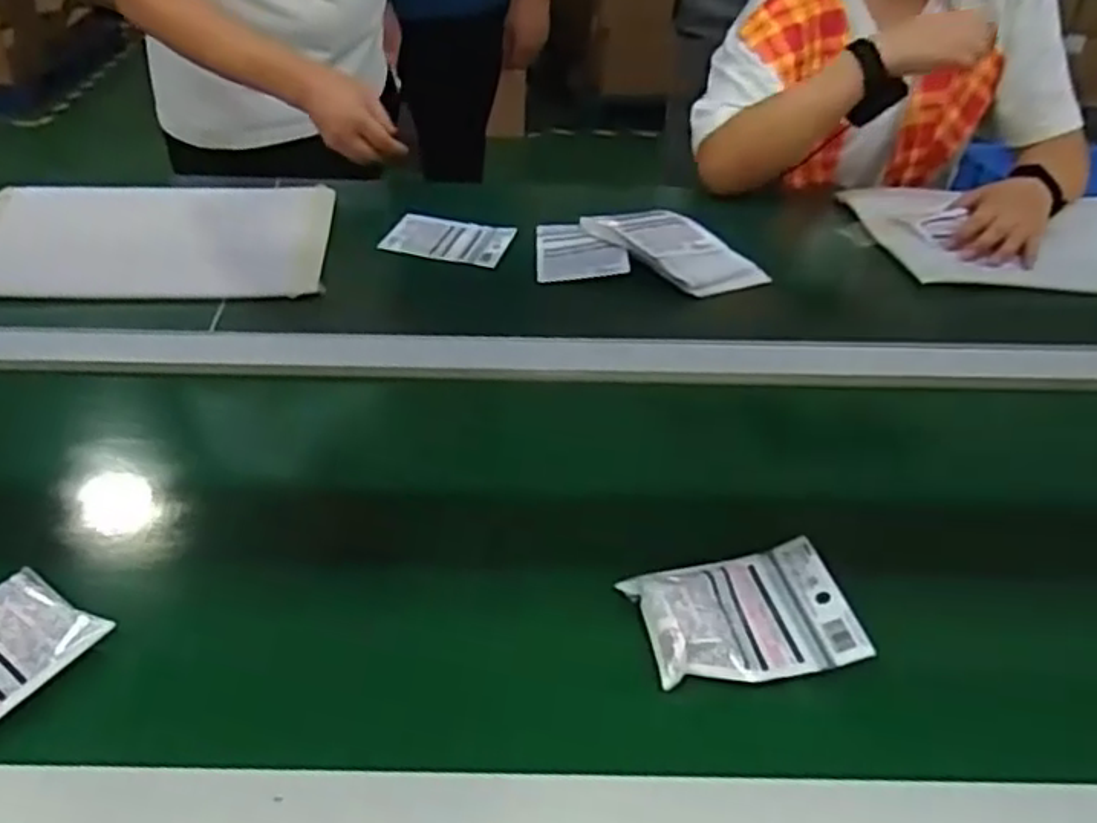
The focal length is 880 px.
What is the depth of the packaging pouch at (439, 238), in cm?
103.5
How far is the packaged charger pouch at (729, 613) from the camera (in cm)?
57.3
